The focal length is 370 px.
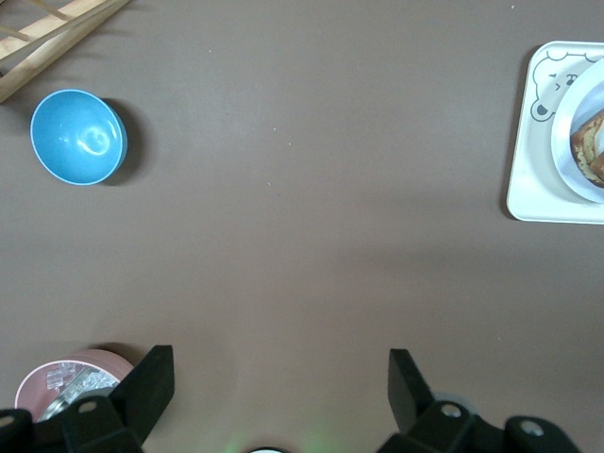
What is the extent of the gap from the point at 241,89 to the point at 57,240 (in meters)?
0.398

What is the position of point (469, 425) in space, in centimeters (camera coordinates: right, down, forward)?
(4.5, 5.3, 9.9)

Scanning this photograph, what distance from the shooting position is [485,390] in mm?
656

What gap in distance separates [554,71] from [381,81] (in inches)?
10.16

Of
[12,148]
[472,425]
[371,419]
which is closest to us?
[472,425]

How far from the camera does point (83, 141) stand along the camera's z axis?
559 mm

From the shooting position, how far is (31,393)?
0.598 m

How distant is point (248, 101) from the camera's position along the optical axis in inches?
22.09

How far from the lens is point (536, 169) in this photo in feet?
1.885

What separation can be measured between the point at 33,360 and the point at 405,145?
750 mm

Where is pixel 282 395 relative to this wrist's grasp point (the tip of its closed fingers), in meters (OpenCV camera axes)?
(-0.030, 0.239, 0.500)

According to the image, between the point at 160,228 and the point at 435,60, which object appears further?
the point at 160,228

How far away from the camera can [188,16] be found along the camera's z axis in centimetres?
53.7

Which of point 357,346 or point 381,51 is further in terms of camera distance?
point 357,346

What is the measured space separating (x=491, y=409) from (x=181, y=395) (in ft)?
1.862

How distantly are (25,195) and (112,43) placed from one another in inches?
11.22

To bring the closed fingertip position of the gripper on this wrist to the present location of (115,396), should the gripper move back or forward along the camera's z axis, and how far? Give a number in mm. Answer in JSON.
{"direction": "back", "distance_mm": 48}

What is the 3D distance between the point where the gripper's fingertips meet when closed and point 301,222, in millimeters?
441

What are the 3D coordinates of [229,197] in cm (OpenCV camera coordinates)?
(-12.2, -5.3, 59.2)

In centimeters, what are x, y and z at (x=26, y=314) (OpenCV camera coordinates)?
(-48.9, 14.8, 63.8)

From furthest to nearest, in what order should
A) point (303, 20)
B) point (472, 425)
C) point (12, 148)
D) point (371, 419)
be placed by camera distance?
point (371, 419) → point (12, 148) → point (303, 20) → point (472, 425)

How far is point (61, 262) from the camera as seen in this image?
0.618m

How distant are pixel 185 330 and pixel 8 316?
31.4cm

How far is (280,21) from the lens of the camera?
0.537m

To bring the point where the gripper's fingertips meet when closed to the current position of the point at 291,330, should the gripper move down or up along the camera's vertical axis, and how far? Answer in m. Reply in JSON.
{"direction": "down", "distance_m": 0.112}

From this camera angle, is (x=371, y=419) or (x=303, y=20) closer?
(x=303, y=20)

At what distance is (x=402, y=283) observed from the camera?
0.617m
